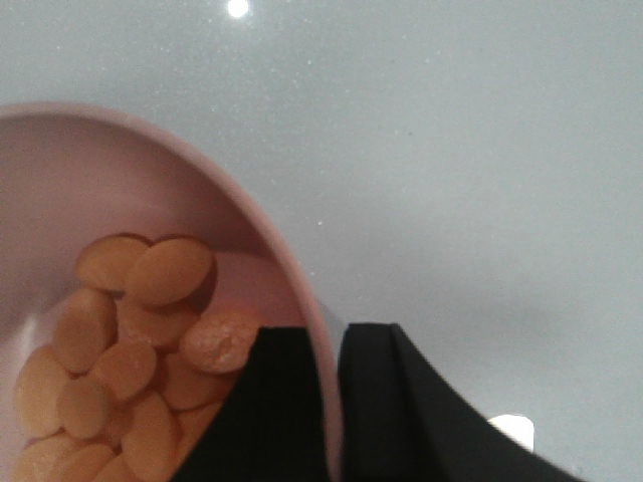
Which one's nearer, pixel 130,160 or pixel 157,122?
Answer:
Going with pixel 130,160.
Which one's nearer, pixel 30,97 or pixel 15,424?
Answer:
Going with pixel 15,424.
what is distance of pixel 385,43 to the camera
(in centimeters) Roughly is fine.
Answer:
16 centimetres from the camera.
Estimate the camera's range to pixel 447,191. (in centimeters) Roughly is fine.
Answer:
Looks like 16 centimetres.
